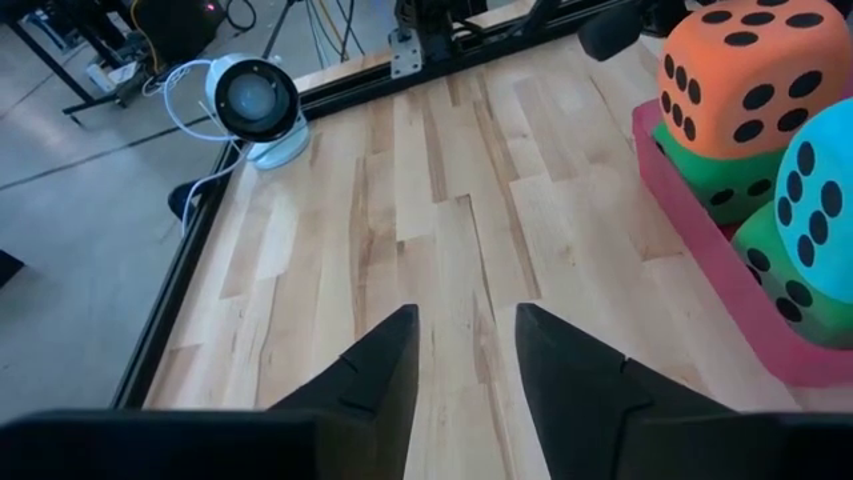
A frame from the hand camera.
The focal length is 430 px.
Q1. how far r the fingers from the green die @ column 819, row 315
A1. 232 millimetres

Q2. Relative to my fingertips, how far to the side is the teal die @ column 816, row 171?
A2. right by 177 millimetres

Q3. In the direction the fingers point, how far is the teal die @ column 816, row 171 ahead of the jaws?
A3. 111 millimetres

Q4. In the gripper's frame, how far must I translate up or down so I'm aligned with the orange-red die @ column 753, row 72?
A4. up by 64 millimetres

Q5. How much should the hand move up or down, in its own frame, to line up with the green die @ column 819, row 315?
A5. down by 59 millimetres

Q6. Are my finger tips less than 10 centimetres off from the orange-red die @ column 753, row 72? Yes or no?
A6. no

